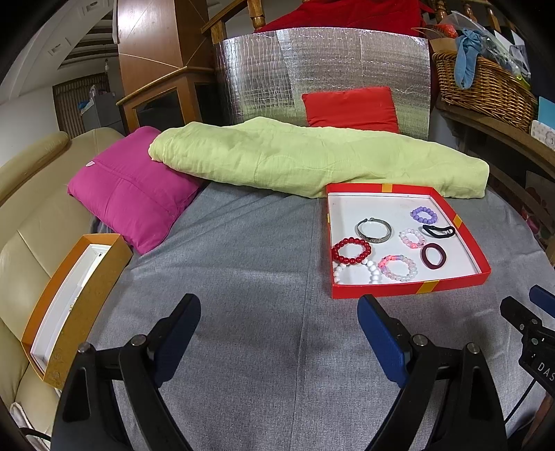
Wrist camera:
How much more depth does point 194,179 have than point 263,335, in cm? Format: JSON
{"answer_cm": 27.0}
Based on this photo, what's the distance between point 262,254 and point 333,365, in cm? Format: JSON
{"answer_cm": 20.8}
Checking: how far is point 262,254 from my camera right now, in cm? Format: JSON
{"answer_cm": 34.9}
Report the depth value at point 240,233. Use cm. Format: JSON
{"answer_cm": 39.9}
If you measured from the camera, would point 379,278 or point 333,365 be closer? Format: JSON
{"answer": "point 333,365"}
